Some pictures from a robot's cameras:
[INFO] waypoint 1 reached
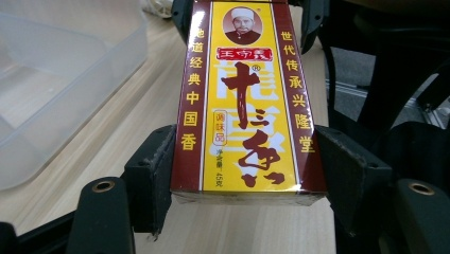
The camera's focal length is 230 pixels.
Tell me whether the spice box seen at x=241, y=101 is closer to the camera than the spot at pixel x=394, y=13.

yes

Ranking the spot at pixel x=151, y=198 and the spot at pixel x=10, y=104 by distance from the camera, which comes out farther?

the spot at pixel x=10, y=104

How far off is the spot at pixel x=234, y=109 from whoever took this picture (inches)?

3 in

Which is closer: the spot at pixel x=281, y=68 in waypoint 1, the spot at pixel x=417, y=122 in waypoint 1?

the spot at pixel x=281, y=68 in waypoint 1

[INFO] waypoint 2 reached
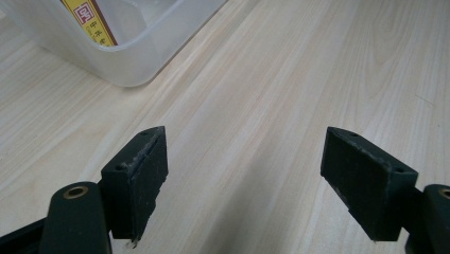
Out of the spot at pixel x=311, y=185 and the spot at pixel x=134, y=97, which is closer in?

the spot at pixel x=311, y=185

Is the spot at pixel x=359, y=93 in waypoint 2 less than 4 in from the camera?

no

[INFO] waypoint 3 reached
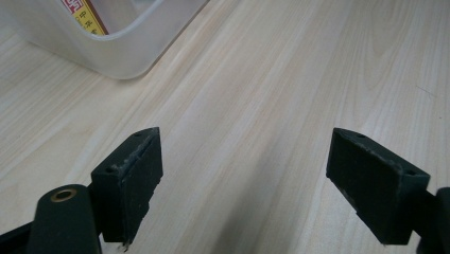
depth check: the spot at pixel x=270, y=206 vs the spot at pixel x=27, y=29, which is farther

the spot at pixel x=27, y=29

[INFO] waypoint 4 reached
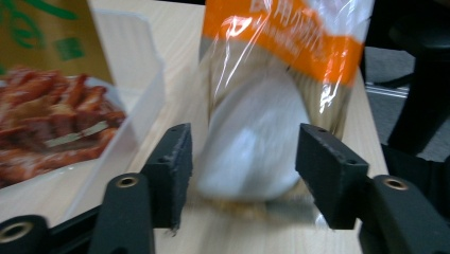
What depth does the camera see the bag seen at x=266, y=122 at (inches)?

6 in

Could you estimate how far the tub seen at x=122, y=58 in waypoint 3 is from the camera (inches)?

6 in

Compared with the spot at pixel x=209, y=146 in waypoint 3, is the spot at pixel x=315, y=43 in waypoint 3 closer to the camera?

no

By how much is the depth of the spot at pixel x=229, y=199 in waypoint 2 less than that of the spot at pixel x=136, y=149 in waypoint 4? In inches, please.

3 in

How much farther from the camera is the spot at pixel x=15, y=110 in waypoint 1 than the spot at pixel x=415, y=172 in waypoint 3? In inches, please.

6 in

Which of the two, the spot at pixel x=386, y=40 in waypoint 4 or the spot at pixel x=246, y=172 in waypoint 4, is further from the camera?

the spot at pixel x=386, y=40 in waypoint 4

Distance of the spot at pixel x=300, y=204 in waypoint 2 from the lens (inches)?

6 in

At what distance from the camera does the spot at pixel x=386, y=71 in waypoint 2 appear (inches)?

8 in

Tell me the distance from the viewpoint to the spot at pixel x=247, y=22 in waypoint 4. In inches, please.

6 in

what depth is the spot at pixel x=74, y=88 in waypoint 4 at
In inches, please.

6 in

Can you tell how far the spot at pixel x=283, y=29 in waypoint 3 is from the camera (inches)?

9 in

